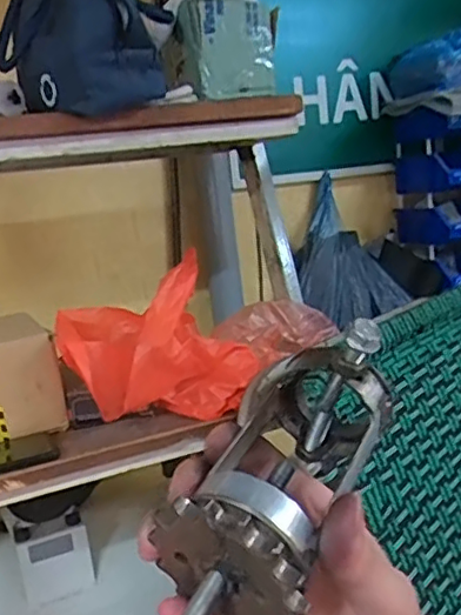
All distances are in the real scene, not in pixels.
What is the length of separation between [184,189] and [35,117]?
0.633 metres

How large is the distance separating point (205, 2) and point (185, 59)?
0.074 m

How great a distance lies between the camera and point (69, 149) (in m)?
0.796

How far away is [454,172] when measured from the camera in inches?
58.46

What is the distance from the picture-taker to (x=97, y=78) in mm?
749

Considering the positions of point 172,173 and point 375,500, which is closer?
point 375,500

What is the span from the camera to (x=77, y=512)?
1102 millimetres

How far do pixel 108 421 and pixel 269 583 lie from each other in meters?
0.570

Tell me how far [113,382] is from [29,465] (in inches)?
5.41

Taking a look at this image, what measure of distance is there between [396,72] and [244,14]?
0.702 metres

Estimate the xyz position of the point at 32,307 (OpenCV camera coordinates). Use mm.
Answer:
(-400, 0, 1318)

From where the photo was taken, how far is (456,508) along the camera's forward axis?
0.823m

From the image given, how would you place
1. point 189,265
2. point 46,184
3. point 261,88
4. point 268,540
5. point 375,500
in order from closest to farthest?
point 268,540
point 375,500
point 189,265
point 261,88
point 46,184

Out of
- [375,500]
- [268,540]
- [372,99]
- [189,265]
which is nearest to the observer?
[268,540]

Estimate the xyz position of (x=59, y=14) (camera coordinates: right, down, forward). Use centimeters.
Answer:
(-19.5, -33.2, 76.1)

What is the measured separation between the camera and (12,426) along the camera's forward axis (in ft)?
2.513

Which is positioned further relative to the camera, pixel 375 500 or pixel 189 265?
pixel 189 265

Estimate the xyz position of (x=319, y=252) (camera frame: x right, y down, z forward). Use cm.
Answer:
(20.0, -12.4, 152.5)

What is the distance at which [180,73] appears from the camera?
92.3 cm

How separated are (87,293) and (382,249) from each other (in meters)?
0.679

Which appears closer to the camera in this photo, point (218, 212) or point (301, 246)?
point (218, 212)

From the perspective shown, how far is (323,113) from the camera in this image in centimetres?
152.8

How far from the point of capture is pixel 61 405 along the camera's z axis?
0.793 m
